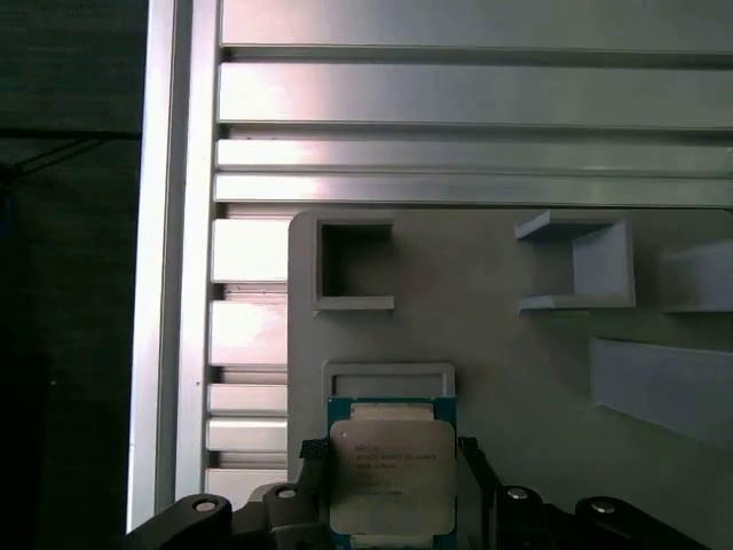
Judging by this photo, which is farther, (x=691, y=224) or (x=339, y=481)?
(x=691, y=224)

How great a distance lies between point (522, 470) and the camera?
209 millimetres

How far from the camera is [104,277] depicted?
107.0cm

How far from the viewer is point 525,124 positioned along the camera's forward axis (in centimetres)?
22.7

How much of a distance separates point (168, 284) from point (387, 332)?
0.11m

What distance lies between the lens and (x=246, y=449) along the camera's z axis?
0.710 feet

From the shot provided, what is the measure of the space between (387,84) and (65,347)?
3.676 feet

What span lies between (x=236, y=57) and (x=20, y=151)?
3.514ft

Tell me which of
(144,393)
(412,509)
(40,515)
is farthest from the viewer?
(40,515)

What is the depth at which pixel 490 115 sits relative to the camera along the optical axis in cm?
22.7

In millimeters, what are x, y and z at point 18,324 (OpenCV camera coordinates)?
(-814, 106, 1059)

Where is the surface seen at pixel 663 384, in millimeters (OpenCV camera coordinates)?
(109, 38, 164)

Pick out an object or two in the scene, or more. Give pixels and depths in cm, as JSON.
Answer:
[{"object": "cpu", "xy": [389, 474], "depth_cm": 15.2}]

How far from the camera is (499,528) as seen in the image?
0.10 meters

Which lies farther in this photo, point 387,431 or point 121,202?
point 121,202

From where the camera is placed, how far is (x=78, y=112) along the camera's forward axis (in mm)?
1110

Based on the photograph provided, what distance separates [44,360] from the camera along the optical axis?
1.05 metres

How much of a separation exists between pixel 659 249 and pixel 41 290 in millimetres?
1245
